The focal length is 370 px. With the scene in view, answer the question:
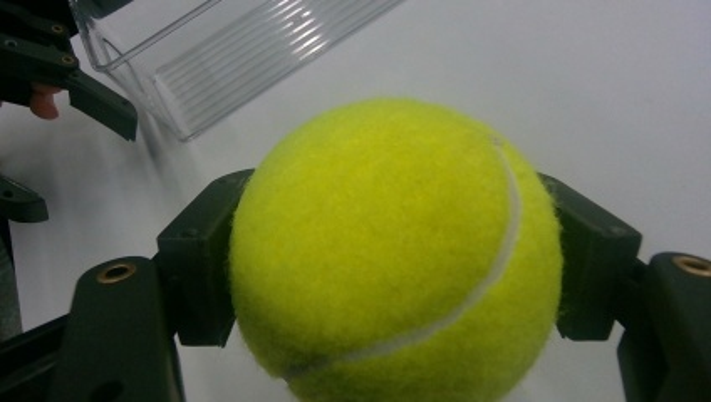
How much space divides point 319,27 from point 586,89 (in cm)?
19.1

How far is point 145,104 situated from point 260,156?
0.076 metres

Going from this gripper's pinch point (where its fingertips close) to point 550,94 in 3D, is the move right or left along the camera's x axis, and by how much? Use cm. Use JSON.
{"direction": "right", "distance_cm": 10.6}

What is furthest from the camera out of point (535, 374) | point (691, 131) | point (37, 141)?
point (37, 141)

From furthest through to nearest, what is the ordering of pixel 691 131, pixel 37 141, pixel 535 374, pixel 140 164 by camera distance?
pixel 37 141 → pixel 140 164 → pixel 691 131 → pixel 535 374

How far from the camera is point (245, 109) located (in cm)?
26.5

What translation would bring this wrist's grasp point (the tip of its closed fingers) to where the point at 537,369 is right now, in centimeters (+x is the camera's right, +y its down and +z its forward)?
(6.8, 6.5, 4.1)

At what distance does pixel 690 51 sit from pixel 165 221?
328 millimetres

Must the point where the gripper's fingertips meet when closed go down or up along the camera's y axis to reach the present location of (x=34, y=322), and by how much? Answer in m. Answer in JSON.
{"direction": "down", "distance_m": 0.069}

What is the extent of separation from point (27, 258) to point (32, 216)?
0.374 ft

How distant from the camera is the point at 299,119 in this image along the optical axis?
0.815ft

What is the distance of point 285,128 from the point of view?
24.8 cm

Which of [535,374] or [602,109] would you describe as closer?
[535,374]

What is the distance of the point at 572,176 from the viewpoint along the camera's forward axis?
0.614 ft

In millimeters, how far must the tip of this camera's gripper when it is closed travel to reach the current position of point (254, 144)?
162

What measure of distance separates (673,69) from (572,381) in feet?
0.587

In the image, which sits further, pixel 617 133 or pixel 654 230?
pixel 617 133

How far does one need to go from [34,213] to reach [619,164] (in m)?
0.286

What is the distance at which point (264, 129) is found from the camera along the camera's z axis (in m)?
0.252

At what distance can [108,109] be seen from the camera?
0.209 meters

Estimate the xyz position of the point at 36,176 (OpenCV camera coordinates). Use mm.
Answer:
(-253, -19, 288)

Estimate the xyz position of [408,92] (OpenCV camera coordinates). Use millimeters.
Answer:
(35, -70, 237)

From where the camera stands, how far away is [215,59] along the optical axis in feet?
0.967

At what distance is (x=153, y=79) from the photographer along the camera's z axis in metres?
0.299

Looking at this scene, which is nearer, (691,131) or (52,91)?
(691,131)

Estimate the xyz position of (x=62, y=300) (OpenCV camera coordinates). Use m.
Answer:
(-0.183, 0.063, 0.226)

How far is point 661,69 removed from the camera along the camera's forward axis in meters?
0.203
